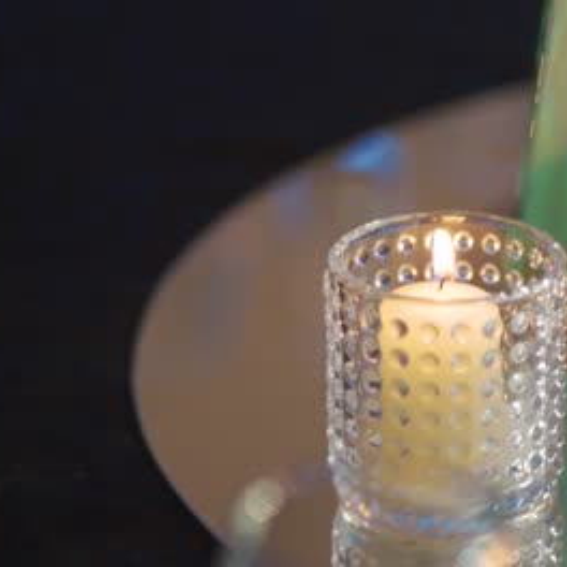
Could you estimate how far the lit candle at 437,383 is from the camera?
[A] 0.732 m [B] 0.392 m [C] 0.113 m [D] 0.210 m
[A] 0.732 m
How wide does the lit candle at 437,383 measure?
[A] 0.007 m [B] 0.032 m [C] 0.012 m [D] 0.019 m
[B] 0.032 m
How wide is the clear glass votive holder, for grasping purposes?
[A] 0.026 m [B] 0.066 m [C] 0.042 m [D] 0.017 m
[B] 0.066 m
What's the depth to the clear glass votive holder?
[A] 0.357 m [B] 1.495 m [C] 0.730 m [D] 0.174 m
[C] 0.730 m
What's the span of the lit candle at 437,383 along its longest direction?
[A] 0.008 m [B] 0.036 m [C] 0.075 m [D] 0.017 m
[C] 0.075 m
